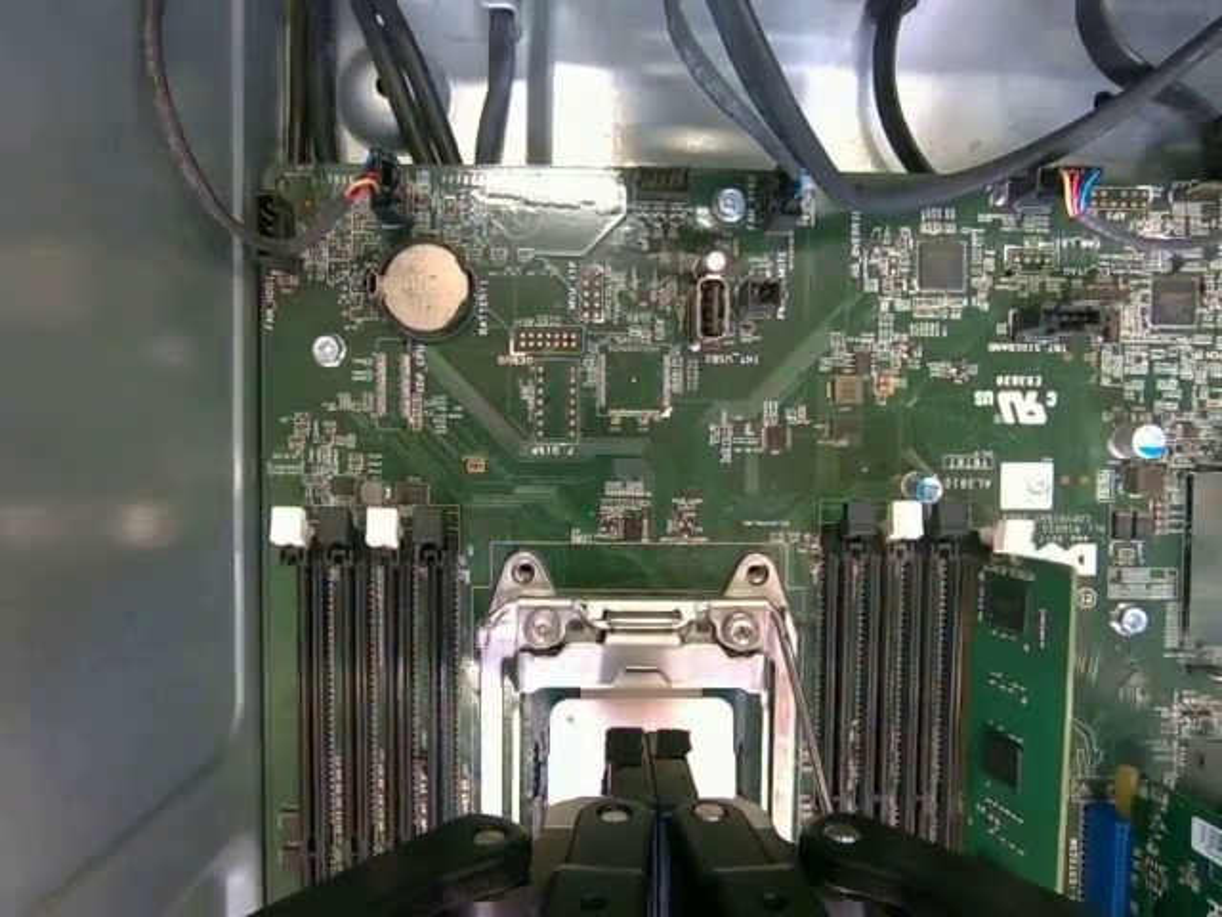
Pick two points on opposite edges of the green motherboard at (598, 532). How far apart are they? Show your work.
True size ≈ 21.6 cm
Edges: (274, 534), (1190, 529)
Size in the image = √((1190 - 274)² + (534 - 529)²) = 916 px
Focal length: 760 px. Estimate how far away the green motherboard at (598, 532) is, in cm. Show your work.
Distance from the camera = focal length · true size / size in the image = 760 · 21.6 / 916 = 17.9 cm
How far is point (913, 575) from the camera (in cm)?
17.9
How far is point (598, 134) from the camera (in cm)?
19.3
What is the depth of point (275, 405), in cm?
17.9
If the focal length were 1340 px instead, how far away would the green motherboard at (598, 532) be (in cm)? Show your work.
Distance from the camera = focal length · true size / size in the image = 1340 · 21.6 / 916 = 31.6 cm
